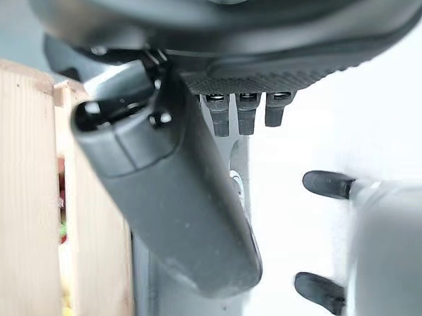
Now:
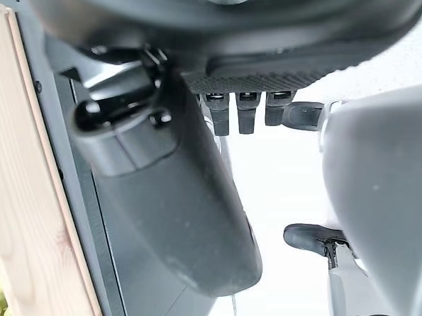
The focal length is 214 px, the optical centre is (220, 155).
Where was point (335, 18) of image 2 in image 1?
on the gripper
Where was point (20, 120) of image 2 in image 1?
hidden
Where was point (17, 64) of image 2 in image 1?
hidden
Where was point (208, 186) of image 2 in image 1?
on the gripper
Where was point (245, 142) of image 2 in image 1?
[281, 193]
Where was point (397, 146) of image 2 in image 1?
out of view
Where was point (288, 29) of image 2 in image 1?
on the gripper
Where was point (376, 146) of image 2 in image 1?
out of view
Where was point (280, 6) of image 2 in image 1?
on the gripper
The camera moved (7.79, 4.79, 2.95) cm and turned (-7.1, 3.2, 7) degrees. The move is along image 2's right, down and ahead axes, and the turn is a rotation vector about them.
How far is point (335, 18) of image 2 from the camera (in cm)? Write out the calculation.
Match in image 1: it moves with the camera, so can't triangulate
Estimated depth ≈ 4.8 cm
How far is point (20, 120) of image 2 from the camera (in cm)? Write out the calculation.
Match in image 1: hidden, so can't triangulate
Estimated depth ≈ 23.8 cm
